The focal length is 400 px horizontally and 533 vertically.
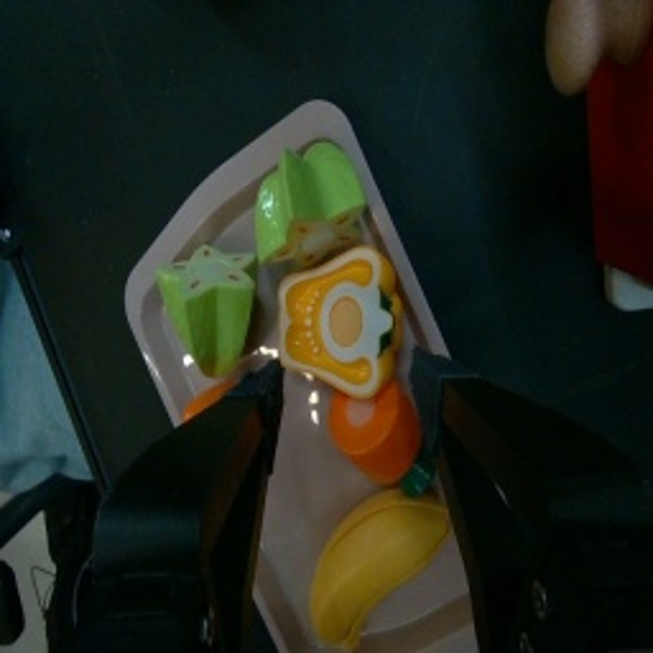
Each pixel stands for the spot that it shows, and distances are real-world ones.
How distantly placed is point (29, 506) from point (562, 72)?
0.784m

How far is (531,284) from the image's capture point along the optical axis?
16.5cm

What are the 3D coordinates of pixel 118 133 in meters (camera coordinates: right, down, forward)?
(-0.112, -0.079, 0.215)

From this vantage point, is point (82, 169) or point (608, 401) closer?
point (608, 401)

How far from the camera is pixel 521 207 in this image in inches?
6.39

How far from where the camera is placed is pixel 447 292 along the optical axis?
0.176 meters

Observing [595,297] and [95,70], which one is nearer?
[595,297]

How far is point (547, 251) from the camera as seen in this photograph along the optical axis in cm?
16.2

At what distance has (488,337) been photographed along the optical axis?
0.569ft

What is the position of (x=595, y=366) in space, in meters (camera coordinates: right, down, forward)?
(0.110, 0.012, 0.162)

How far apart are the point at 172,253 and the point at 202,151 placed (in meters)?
0.042

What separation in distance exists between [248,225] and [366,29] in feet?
0.281

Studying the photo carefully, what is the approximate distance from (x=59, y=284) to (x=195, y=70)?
0.134m

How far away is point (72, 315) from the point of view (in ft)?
0.805

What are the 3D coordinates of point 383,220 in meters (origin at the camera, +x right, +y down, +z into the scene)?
(0.025, -0.035, 0.174)

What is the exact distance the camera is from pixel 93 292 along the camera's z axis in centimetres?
23.7

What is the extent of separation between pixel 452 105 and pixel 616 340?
3.81 inches

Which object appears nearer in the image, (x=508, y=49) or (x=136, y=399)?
(x=508, y=49)

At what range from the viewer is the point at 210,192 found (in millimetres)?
195

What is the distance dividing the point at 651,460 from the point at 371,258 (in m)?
0.130

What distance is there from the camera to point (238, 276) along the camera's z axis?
18.3cm
